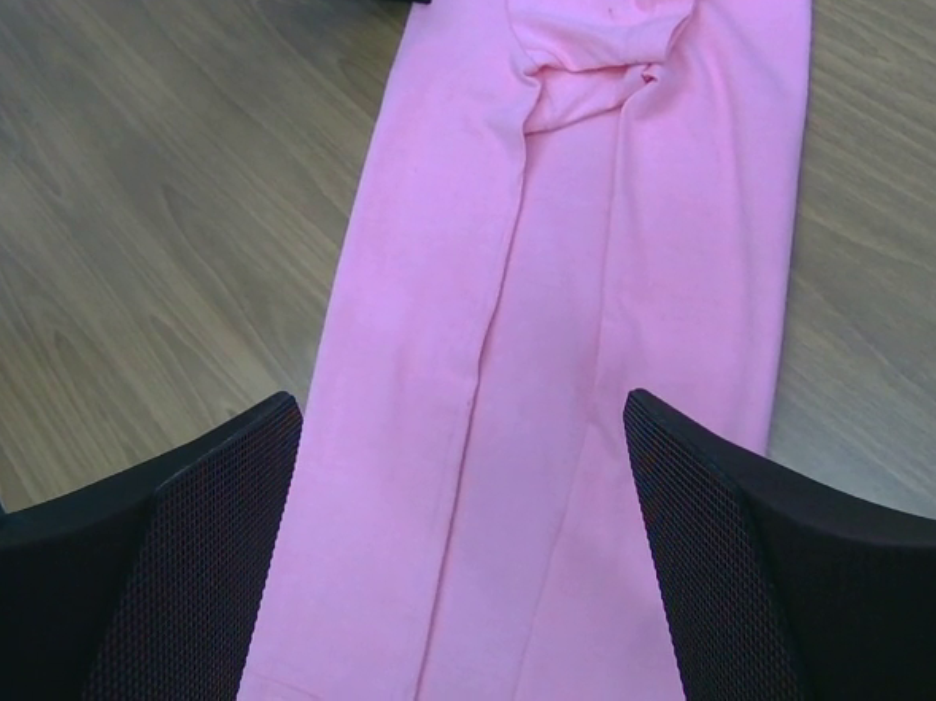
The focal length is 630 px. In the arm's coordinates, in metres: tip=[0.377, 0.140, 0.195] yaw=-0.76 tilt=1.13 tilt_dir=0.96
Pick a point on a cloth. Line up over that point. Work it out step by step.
Cloth: at (568, 240)
Where the gripper would land: (580, 438)
Error right in the image: about -0.002 m
Error up in the image: about 0.103 m
Image right, in the arm's axes = (cos(yaw), sin(yaw)) = (cos(-0.76), sin(-0.76)) = (0.725, -0.689)
Image up, in the arm's axes = (-sin(yaw), cos(yaw)) = (0.689, 0.725)
Move = error right * image right + error up * image up = -0.002 * (0.725, -0.689) + 0.103 * (0.689, 0.725) = (0.070, 0.076) m
New position = tip + move = (0.377, 0.140) + (0.070, 0.076) = (0.447, 0.216) m
Length of the move = sqrt(0.070^2 + 0.076^2) = 0.103 m
Lined up to begin with (within 0.02 m)? 0.103 >= 0.02, so no
